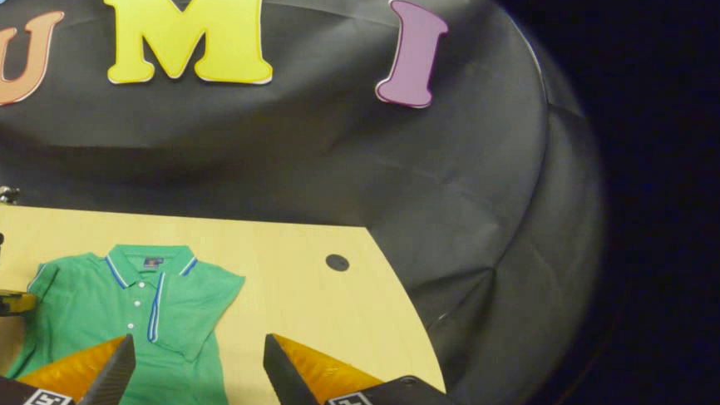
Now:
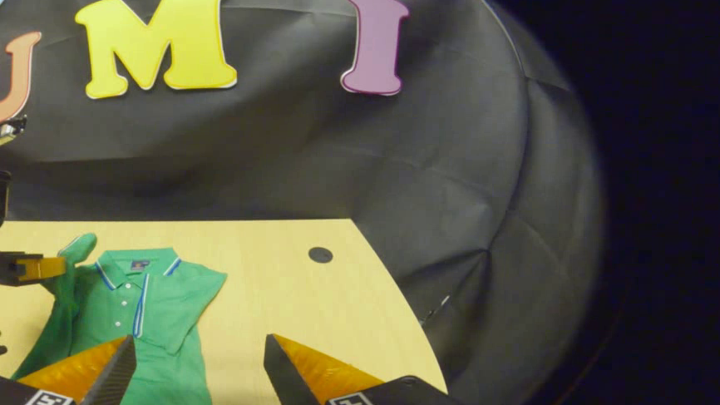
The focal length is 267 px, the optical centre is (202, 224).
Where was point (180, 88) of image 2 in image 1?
[211, 80]
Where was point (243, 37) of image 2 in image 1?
[281, 34]
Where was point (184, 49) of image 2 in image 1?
[219, 40]
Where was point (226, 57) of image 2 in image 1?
[263, 53]
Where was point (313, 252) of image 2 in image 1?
[330, 259]
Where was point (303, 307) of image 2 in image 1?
[320, 315]
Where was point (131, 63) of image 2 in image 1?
[161, 50]
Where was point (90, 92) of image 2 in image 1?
[112, 77]
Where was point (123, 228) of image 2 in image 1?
[136, 221]
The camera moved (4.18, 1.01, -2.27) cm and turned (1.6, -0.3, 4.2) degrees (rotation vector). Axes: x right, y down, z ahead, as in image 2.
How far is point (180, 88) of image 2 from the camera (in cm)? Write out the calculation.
Same point in image 1: (211, 80)
Lens distortion: too large to triangulate
Depth ≈ 48.3 cm
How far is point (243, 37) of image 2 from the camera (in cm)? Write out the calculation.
Same point in image 1: (281, 34)
Lens distortion: too large to triangulate
Depth ≈ 39.0 cm
